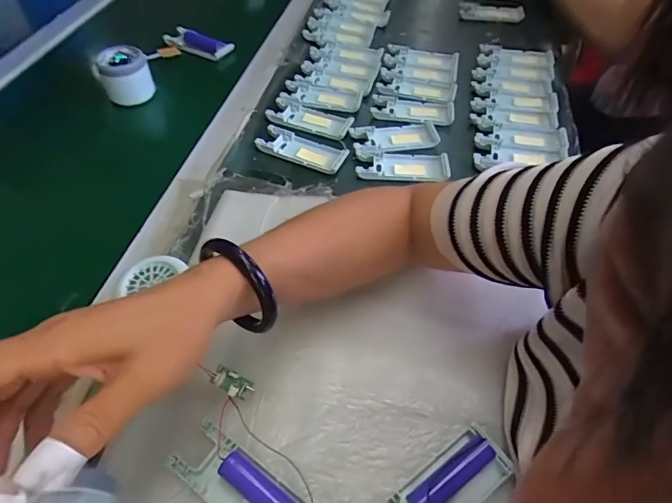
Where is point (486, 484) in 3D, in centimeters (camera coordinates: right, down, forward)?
(10.0, 15.4, 29.0)

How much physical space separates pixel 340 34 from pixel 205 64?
0.693 ft

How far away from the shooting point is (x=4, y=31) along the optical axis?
0.932m

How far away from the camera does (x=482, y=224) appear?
298 millimetres

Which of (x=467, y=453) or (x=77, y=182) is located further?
(x=77, y=182)

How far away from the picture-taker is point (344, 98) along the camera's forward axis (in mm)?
586

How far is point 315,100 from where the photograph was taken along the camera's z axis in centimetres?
57.7

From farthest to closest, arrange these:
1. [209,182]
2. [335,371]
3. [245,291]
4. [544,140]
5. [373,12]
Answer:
[373,12] → [544,140] → [209,182] → [335,371] → [245,291]

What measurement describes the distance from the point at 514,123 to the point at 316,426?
1.446 ft

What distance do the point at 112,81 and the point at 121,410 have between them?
474 millimetres

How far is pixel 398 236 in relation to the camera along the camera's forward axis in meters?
0.351

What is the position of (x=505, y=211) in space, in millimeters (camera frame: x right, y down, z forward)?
(112, -26, 289)

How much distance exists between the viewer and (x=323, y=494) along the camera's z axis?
293 mm

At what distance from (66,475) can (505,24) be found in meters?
0.808

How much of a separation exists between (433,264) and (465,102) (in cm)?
29.6

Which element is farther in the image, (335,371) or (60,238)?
(60,238)

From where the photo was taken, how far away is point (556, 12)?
715mm

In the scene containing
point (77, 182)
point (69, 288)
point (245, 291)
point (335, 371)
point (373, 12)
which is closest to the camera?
point (245, 291)

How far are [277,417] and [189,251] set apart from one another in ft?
0.592

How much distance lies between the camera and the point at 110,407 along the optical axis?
198 mm

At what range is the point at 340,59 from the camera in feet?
2.104

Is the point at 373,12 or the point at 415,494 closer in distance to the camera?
the point at 415,494

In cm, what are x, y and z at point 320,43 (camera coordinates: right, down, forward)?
(-2.3, -31.3, 65.9)
